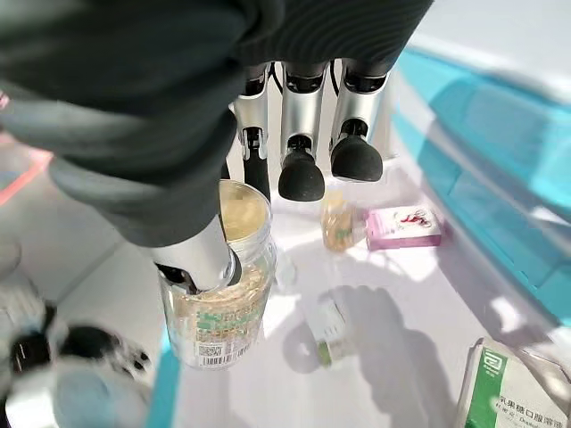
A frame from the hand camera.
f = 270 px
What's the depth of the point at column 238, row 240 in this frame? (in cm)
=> It's 10.7 centimeters away.
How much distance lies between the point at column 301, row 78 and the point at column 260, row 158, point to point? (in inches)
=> Estimated: 1.5 inches.
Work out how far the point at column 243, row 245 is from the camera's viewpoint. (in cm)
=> Close to 10.8 centimeters.
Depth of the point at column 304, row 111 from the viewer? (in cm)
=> The depth is 11.7 centimeters.
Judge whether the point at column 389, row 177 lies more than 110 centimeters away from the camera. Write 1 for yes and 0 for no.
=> 0
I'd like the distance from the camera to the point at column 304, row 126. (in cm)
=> The point at column 304, row 126 sits about 12.2 centimeters away.
